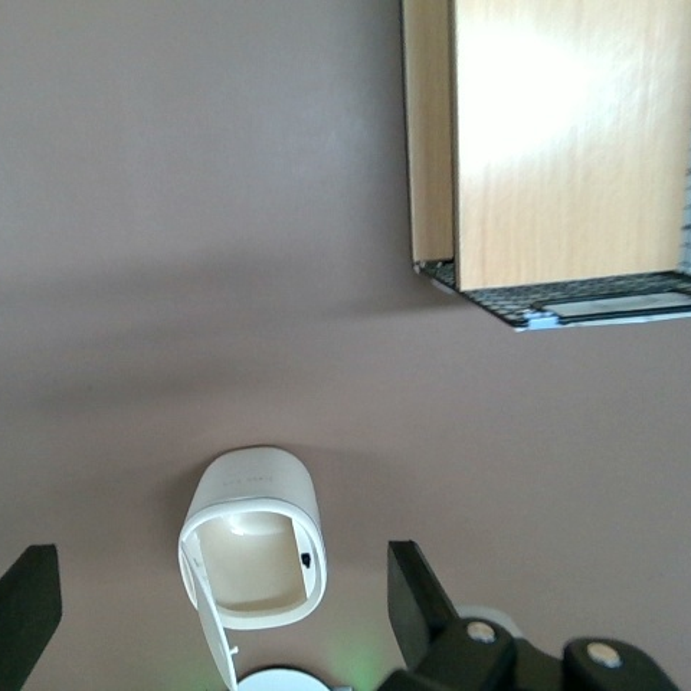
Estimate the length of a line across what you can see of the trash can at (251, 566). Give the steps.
Actual size: about 13.1 cm
Opposite edges: (183, 578), (324, 555)
Size in pixels = sqrt((324 - 183)^2 + (578 - 555)^2) = 143 px
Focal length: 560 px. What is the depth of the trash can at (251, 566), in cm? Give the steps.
Depth = focal length * actual size / size in pixels = 560 * 13.1 / 143 = 51.3 cm
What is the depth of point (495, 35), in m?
0.377
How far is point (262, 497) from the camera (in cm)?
50.2
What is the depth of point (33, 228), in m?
0.565
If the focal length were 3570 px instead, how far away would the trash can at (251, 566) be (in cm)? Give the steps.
Depth = focal length * actual size / size in pixels = 3570 * 13.1 / 143 = 327.0 cm
